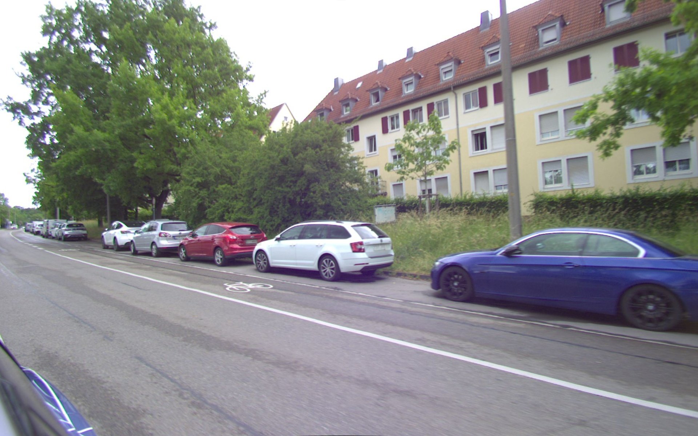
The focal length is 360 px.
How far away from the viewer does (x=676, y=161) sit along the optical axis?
18.0 m

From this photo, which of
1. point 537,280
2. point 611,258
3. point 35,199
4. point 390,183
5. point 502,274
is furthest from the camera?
point 35,199

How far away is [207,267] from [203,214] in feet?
34.6

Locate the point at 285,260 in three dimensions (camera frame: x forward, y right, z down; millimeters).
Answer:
(9936, -1598, 1158)

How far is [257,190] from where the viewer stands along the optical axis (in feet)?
52.0

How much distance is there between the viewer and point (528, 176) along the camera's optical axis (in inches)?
874

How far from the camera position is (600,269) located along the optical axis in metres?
5.16

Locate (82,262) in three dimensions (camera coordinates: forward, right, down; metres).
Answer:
(13.72, -9.88, 1.67)

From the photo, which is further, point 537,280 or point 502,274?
point 502,274

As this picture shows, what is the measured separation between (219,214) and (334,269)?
39.6 ft

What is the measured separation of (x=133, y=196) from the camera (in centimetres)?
3461

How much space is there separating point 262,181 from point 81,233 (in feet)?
84.0

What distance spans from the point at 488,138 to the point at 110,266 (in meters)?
21.9

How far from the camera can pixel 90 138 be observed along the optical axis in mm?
21691

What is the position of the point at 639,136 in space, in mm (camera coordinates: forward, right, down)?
(18589, 15167, -4014)

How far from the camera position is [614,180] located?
19300mm

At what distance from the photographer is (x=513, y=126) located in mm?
8828

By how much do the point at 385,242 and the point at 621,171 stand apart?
17153 mm

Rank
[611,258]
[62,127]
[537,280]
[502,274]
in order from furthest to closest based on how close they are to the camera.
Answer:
1. [62,127]
2. [502,274]
3. [537,280]
4. [611,258]

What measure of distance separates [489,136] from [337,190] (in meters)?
17.1

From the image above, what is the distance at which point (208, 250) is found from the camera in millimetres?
12526

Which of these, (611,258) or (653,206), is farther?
(653,206)

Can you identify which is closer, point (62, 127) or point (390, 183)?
point (62, 127)
